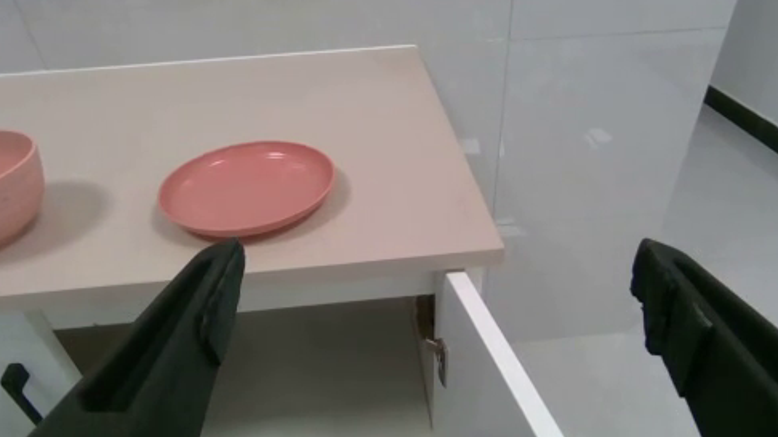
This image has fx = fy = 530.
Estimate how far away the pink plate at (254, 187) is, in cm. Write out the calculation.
Physical size ≈ 16.6 cm
Opposite edges: (158, 199), (333, 179)
Size in pixels = √((333 − 158)² + (199 − 179)²) = 176 px
Distance = focal length × physical size ÷ size in pixels = 530 × 16.6 ÷ 176 = 50.0 cm
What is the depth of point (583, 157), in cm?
111.9
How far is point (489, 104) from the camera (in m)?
1.00
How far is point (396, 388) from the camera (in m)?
0.76
